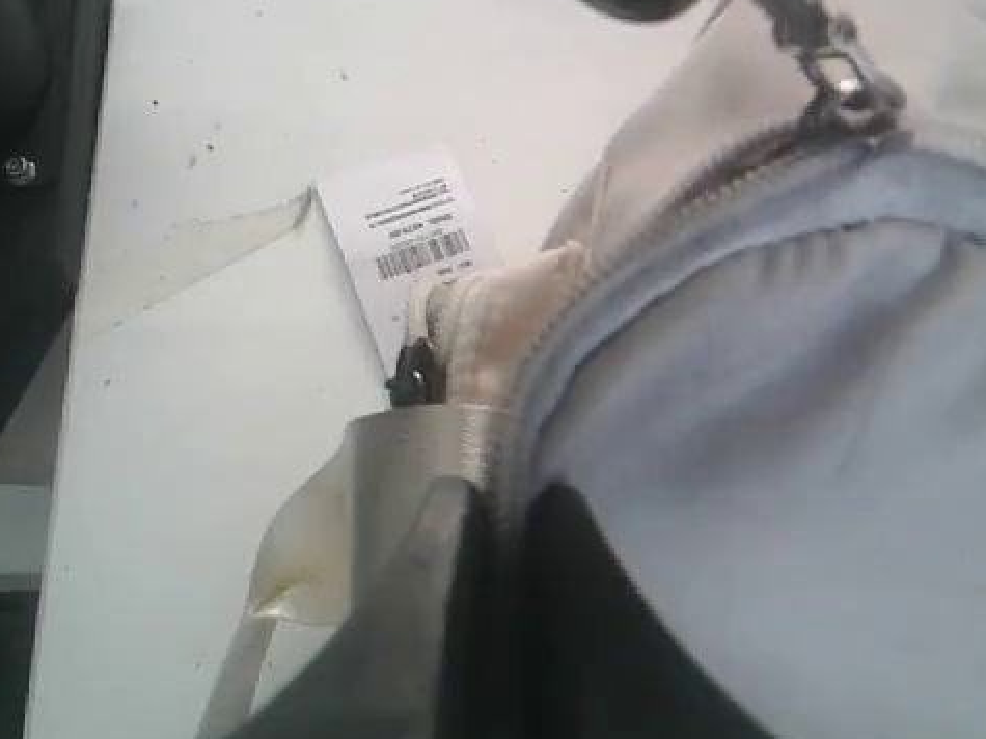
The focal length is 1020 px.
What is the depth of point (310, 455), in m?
0.304
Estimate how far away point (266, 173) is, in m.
0.339
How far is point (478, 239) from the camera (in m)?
0.334
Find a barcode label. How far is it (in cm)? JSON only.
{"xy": [401, 239], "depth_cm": 33.1}
